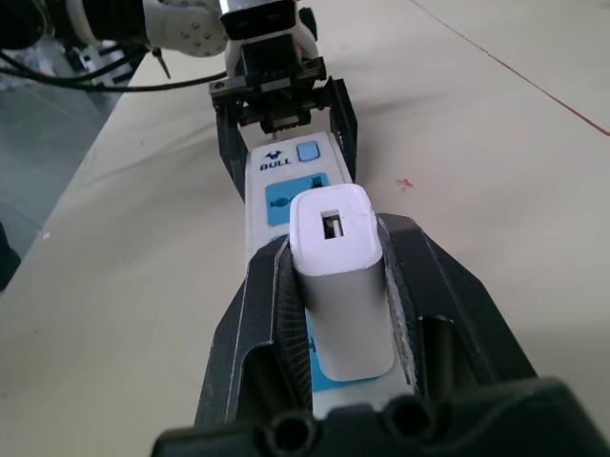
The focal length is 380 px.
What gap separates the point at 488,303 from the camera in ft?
0.211

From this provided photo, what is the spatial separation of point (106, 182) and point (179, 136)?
0.245ft

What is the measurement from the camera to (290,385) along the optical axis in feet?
0.221

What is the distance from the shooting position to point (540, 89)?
27.6 centimetres

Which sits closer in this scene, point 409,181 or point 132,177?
point 409,181

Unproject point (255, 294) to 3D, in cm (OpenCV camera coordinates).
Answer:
(-0.9, 1.3, 7.3)

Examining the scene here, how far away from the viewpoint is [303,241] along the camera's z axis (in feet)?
0.306

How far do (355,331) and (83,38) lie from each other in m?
0.300

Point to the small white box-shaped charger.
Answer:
(335, 286)

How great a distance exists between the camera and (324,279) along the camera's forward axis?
0.086 m

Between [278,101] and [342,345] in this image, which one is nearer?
[342,345]

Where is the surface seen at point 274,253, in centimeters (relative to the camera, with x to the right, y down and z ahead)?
(-0.6, 0.6, 8.7)

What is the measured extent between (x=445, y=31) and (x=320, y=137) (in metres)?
0.269

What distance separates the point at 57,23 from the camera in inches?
10.40

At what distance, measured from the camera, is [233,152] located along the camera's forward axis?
0.217 m

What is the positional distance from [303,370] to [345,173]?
12.9cm

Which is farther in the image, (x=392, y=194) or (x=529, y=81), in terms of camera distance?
(x=529, y=81)

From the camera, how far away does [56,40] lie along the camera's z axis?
0.277 metres
